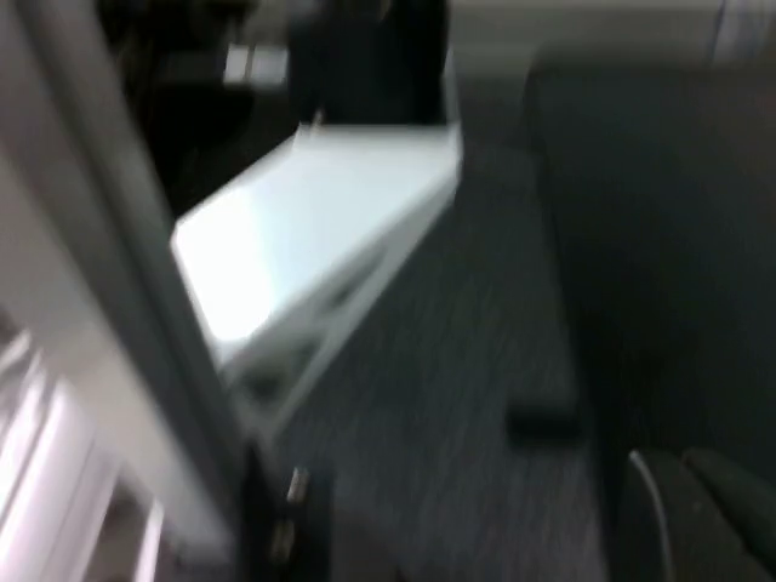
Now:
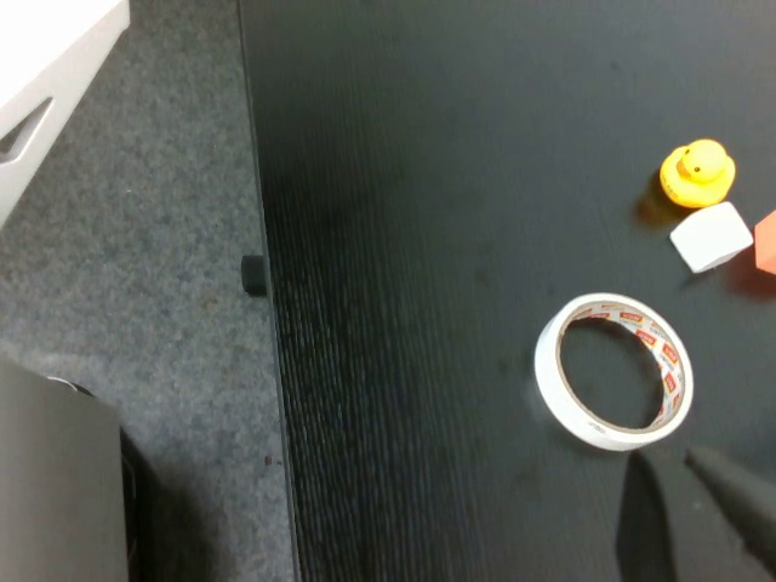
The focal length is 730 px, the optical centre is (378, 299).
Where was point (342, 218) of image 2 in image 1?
[659, 353]
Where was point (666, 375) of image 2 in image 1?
out of view
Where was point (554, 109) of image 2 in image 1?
out of view
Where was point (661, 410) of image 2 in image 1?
out of view
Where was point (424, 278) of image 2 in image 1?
[762, 420]
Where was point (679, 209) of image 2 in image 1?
out of view
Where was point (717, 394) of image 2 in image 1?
out of view
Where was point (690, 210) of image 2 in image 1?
out of view
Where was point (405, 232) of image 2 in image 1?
[733, 368]
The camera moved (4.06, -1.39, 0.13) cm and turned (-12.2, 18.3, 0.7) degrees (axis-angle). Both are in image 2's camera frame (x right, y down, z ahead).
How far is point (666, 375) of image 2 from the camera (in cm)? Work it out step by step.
Same point in image 1: out of view, so can't triangulate
Depth ≈ 45.3 cm
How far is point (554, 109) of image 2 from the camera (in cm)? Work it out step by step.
Same point in image 1: out of view, so can't triangulate
Depth ≈ 50.4 cm
